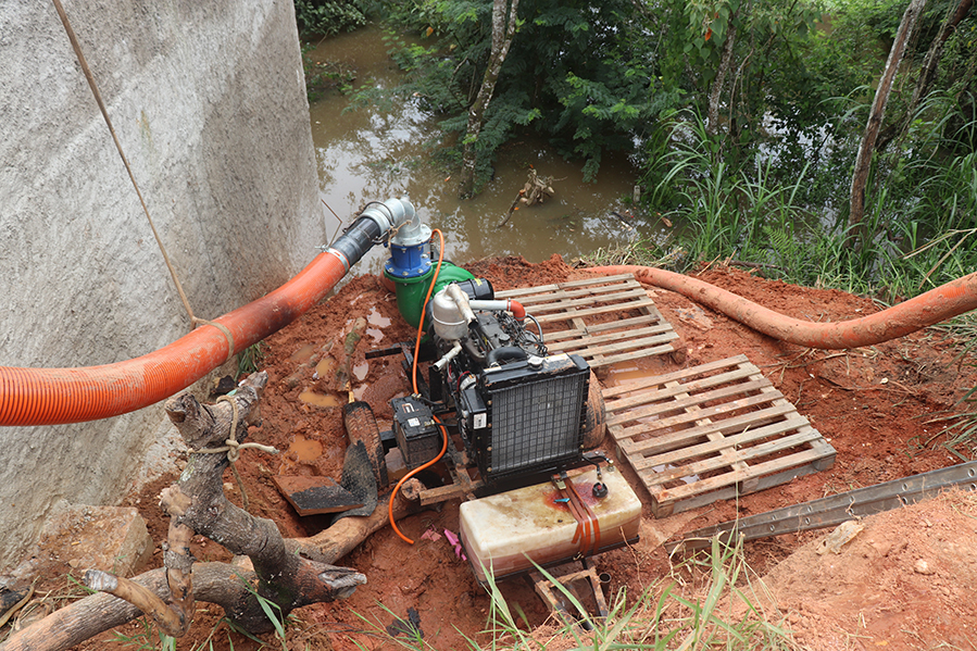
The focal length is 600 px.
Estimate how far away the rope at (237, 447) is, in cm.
188.1
